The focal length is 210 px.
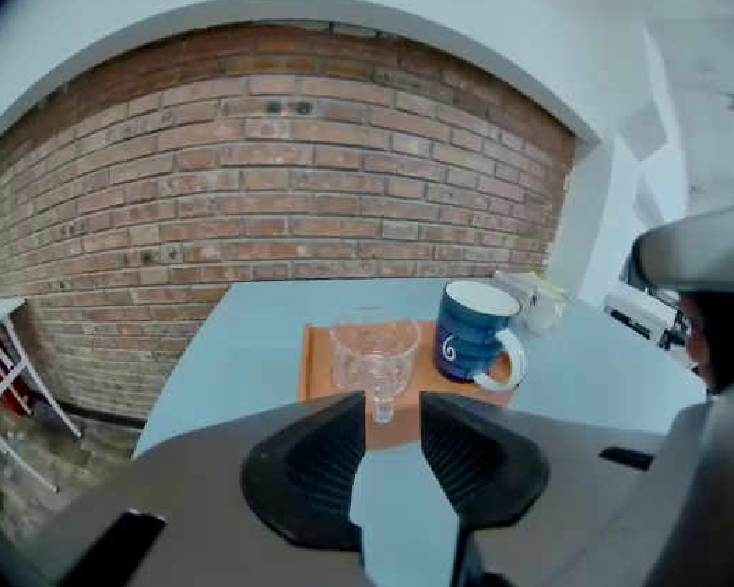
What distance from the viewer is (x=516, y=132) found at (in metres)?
0.492

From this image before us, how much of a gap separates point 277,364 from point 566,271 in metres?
1.084

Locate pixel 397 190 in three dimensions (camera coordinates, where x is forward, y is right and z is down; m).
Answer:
(0.525, 0.078, -0.275)

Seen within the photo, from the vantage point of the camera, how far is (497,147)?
0.509 m

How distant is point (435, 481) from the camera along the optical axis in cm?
16.1

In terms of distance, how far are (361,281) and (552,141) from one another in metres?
0.907

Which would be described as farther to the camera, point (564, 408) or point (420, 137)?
point (420, 137)

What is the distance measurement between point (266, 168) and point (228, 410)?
49.2 centimetres

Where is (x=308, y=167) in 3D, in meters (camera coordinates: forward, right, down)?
(0.458, -0.145, -0.301)

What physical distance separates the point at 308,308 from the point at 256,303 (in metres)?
0.120

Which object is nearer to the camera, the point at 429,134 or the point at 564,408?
the point at 564,408

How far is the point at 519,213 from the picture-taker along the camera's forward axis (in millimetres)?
629

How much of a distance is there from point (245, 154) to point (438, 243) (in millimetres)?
574

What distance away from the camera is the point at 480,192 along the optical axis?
0.569 metres

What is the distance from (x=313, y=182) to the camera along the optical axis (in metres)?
0.477

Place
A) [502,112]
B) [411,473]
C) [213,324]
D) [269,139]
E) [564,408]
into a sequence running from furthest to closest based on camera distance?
1. [502,112]
2. [269,139]
3. [213,324]
4. [564,408]
5. [411,473]

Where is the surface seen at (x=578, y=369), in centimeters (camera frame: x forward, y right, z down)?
(28.2, 40.6, 15.2)

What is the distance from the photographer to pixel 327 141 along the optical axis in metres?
0.440

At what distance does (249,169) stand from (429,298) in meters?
0.547

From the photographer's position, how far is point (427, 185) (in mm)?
532

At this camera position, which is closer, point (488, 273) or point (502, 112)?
point (502, 112)

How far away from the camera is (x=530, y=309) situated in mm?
398

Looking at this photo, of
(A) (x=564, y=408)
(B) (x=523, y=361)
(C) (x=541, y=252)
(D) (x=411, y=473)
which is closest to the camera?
(B) (x=523, y=361)
